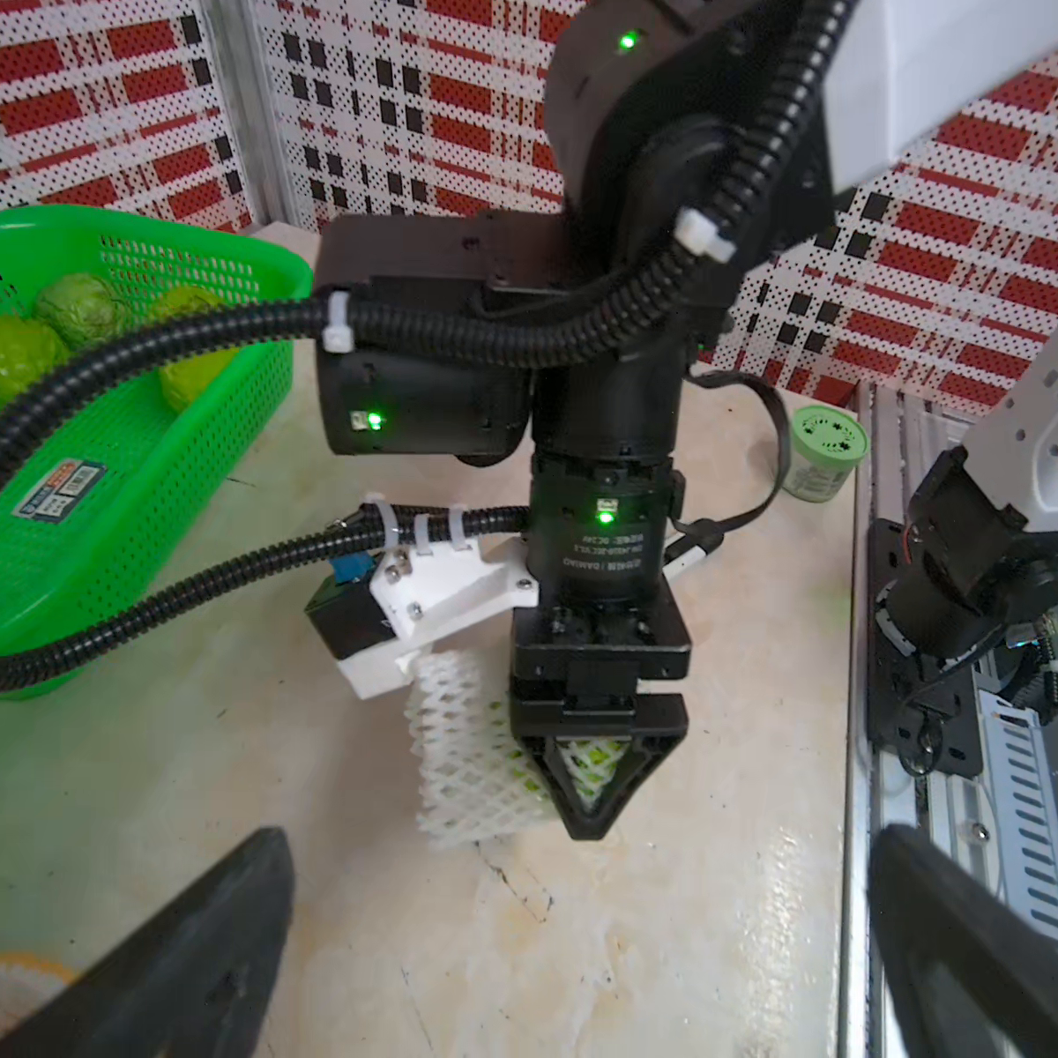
What's the minimum gripper opening that fits around the green can at pixel x=831, y=443?
around 0.057 m
What distance separates the green can at pixel x=831, y=443 from the camera?
around 0.502 m
